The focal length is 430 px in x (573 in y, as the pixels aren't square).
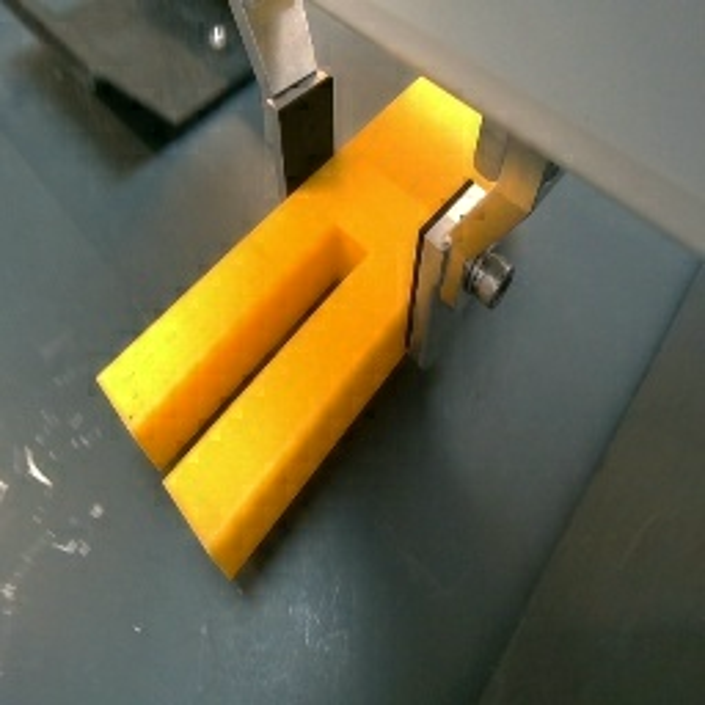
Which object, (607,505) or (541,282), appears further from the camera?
(541,282)

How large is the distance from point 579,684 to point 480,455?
0.06 metres

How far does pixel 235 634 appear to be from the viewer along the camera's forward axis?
11.8cm

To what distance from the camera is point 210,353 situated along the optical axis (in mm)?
129

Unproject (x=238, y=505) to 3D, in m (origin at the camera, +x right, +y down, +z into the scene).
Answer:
(-0.027, 0.029, 0.108)

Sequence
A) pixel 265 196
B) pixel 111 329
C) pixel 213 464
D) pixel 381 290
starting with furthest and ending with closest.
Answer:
pixel 265 196
pixel 111 329
pixel 381 290
pixel 213 464

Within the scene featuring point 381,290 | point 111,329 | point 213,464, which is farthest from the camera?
point 111,329

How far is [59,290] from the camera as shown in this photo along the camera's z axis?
17.1 centimetres

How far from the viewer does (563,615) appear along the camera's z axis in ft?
0.34

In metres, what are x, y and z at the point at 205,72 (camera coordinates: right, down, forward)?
(-0.072, -0.109, 0.221)

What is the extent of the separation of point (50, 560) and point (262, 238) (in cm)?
9.8

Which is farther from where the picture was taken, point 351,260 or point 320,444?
point 351,260

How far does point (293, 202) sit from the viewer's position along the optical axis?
5.97 inches

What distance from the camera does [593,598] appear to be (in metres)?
0.10

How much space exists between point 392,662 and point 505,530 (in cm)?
4.4

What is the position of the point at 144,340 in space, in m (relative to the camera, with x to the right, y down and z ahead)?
(-0.060, -0.003, 0.129)

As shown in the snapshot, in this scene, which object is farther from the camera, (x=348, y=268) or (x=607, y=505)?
(x=348, y=268)

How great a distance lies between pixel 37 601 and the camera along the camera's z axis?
4.80 inches

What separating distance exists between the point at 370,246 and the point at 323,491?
0.06 meters

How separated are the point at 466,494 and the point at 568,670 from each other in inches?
1.76

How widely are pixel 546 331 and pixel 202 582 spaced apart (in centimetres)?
13.3

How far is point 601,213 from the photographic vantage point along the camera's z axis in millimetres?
183

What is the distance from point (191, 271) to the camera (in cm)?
17.4
